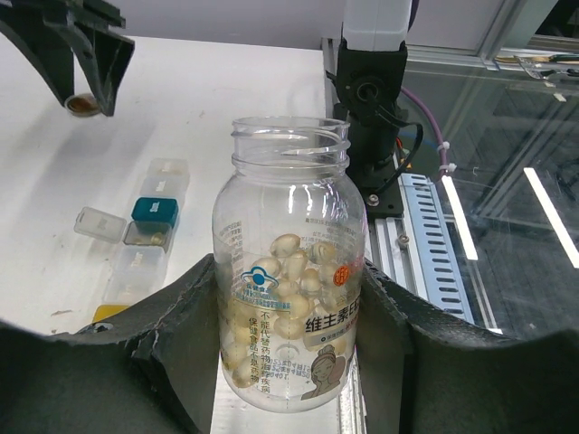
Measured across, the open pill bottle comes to 46 mm.
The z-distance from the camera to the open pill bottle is 98 mm.
